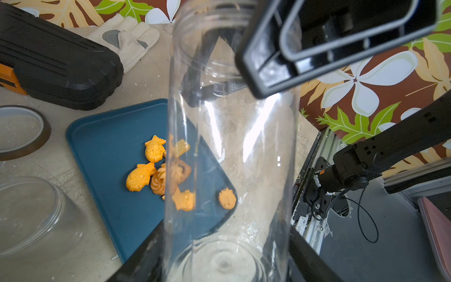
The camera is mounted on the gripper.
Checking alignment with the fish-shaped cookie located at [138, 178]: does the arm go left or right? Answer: Left
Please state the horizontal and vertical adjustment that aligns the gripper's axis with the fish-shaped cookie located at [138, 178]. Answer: Left: 15.2 cm, then down: 9.6 cm
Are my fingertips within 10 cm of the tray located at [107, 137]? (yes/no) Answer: No
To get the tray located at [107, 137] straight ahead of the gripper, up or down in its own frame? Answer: Down
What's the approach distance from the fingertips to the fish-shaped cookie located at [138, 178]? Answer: 15.8 cm
